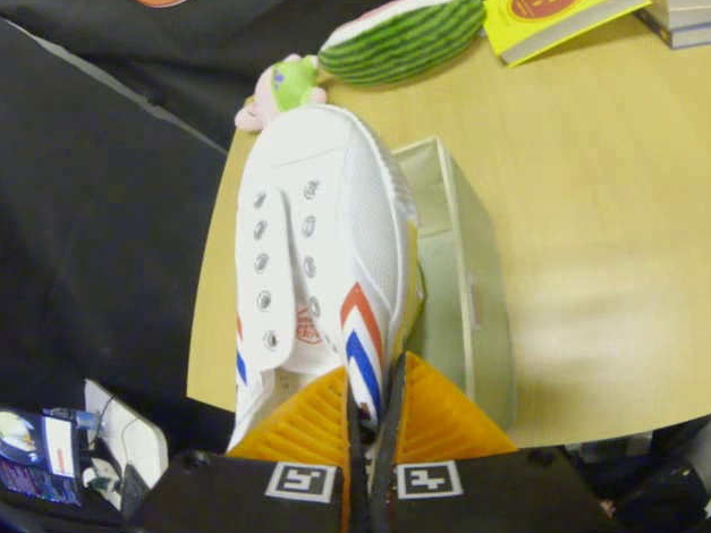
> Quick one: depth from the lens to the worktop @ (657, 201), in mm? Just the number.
291
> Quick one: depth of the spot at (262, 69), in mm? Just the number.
724
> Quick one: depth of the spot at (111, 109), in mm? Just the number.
726
